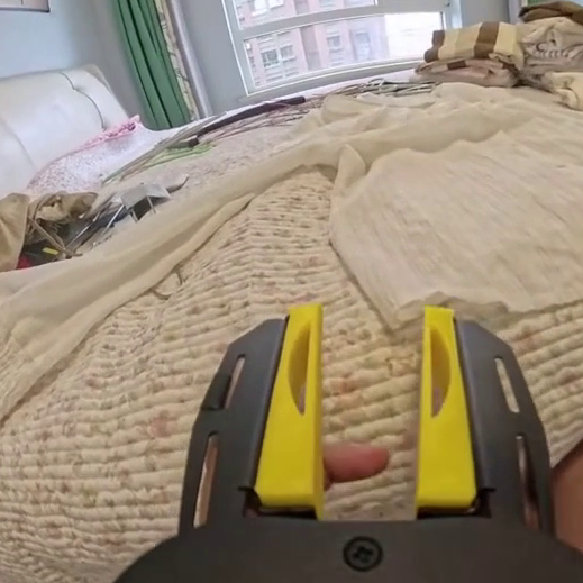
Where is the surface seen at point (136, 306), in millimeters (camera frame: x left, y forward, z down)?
(152, 298, 13)

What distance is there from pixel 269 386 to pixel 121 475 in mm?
161

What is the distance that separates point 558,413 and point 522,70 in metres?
1.169

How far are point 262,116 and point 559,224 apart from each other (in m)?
1.122

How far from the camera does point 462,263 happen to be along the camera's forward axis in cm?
19.5

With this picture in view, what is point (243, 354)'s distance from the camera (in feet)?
0.335

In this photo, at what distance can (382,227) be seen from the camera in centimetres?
25.1

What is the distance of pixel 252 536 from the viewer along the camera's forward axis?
1.93 inches

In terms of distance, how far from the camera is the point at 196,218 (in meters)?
0.364

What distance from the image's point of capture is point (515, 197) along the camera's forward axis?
9.36 inches

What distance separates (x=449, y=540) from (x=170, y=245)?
365mm

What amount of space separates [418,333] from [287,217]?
19.6 cm

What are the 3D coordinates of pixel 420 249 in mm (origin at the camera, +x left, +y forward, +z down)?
(-93, 216, -31)

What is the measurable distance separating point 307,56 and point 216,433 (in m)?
2.806

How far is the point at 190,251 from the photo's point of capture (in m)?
0.350

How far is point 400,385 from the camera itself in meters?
0.159

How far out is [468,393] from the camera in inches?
2.86

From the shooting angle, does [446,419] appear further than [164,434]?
No

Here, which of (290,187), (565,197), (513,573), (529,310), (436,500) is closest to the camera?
(513,573)

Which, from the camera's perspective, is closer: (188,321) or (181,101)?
(188,321)

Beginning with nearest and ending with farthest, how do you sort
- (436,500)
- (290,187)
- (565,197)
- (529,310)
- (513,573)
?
(513,573)
(436,500)
(529,310)
(565,197)
(290,187)

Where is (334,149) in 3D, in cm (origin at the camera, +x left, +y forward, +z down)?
(-4.8, 38.9, -18.3)

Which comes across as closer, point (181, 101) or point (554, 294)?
point (554, 294)
